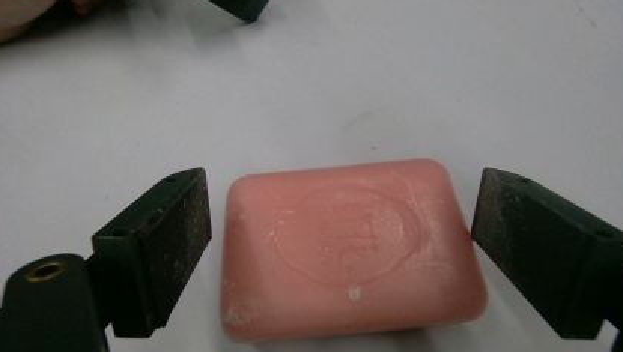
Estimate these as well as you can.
**Question:** Ranking point (36, 139) and point (518, 294) by distance from the camera, which comes out farther? Tell me briefly.
**Answer:** That's point (36, 139).

**Question:** What's the depth of point (575, 68) in this frame, in cm? Tell me briefly.
**Answer:** It's 16.7 cm away.

**Question:** How far away from the viewer does point (69, 42) sit, in cm? Tell me briefly.
**Answer:** Point (69, 42) sits about 20.5 cm away.

**Question:** How far away does point (364, 33) sit from the point where this was shot, in cm? Tell me briefly.
**Answer:** Close to 19.3 cm.

**Question:** How much is the distance from point (36, 139) to point (521, 217), in cm? Tell me briefly.
**Answer:** Roughly 21.1 cm in a straight line.

**Question:** Is the camera more than 3.5 cm away from point (521, 217)? Return a boolean.
**Answer:** True

